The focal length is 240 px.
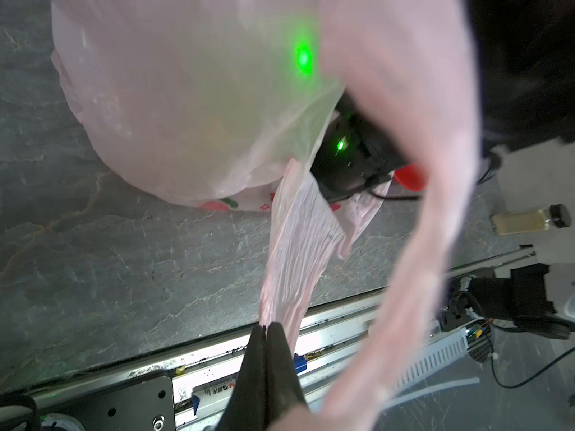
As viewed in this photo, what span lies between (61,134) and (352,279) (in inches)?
15.47

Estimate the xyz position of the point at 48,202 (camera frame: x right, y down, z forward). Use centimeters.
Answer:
(-23.0, -1.2, 21.2)

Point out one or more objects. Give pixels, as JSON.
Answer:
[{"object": "plastic bag", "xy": [184, 111]}]

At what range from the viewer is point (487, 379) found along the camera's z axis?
0.465 metres

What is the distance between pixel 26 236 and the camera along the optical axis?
201 mm

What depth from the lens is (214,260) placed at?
278mm

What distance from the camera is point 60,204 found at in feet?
0.710

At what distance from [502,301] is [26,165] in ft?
2.107

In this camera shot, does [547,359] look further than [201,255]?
Yes

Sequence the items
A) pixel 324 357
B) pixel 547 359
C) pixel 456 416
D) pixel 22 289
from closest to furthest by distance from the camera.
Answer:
pixel 22 289, pixel 324 357, pixel 456 416, pixel 547 359

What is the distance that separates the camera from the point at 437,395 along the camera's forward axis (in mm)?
401

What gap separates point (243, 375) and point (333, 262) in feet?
0.989

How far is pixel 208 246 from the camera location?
0.277 metres

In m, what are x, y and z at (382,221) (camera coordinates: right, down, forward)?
(0.158, 0.007, 0.423)

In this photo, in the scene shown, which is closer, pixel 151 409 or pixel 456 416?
pixel 151 409

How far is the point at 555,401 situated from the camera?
54.6cm

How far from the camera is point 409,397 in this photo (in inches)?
14.73
